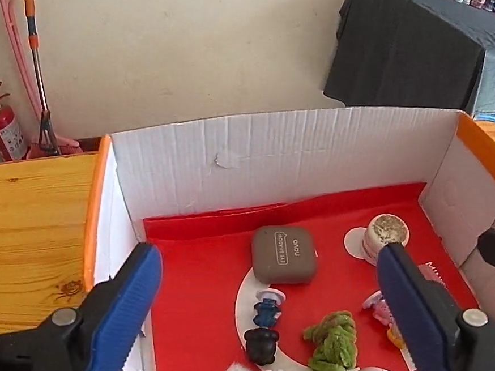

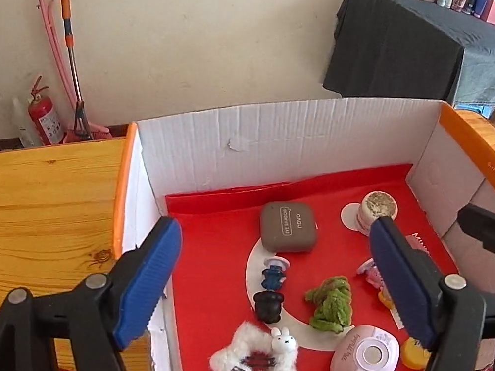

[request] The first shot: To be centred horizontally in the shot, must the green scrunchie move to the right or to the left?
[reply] Left
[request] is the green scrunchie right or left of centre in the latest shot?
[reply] Right
